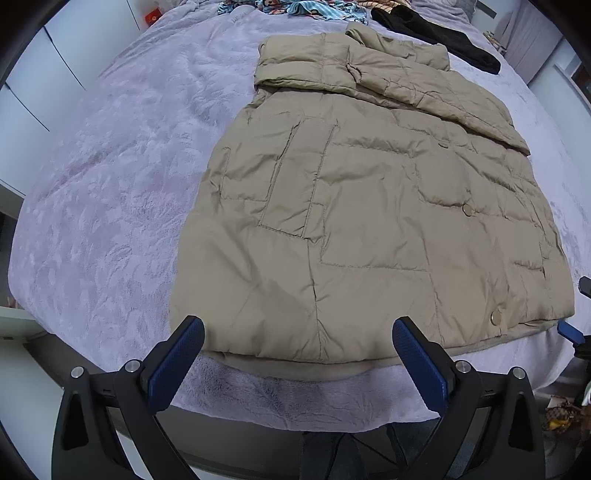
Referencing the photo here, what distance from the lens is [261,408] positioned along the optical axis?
0.489 feet

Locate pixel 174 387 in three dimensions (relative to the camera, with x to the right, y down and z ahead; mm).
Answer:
(-49, 54, 69)

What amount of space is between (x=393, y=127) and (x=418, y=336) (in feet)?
0.786

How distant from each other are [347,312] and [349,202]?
0.315 ft

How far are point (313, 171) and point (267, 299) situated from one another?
12.5 centimetres

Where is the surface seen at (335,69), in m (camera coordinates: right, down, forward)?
(0.056, -0.265, 0.250)

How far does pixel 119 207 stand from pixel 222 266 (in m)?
0.188

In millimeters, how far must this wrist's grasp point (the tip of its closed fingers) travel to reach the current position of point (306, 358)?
40

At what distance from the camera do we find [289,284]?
0.166m

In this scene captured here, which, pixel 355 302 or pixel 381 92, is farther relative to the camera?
pixel 381 92

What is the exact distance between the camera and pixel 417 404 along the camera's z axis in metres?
0.153

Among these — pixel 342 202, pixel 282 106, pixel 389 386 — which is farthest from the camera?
pixel 282 106

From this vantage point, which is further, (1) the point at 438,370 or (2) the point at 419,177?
(2) the point at 419,177

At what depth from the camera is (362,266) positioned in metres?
0.174

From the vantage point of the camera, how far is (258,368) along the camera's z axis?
0.145 metres

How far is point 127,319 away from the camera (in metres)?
0.173

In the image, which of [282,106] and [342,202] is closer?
[342,202]

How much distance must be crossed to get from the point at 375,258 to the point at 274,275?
3.21 inches

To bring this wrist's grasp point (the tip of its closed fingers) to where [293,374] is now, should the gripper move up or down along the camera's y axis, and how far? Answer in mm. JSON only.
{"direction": "down", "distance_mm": 53}

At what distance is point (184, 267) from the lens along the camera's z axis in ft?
0.523

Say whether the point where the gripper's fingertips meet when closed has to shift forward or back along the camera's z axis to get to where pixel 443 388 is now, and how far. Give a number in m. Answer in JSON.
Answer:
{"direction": "back", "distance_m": 0.076}

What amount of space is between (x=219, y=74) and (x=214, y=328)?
39.7 centimetres

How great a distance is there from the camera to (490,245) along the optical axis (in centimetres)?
18.1

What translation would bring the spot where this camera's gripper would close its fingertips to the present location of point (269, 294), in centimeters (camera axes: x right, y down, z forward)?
(-2.0, -0.4, 2.8)

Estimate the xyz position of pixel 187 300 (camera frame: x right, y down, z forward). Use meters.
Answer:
(-0.078, 0.035, 0.146)

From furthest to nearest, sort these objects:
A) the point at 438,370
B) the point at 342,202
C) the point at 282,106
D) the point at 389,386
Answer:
1. the point at 282,106
2. the point at 342,202
3. the point at 389,386
4. the point at 438,370

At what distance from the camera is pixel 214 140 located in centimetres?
25.5
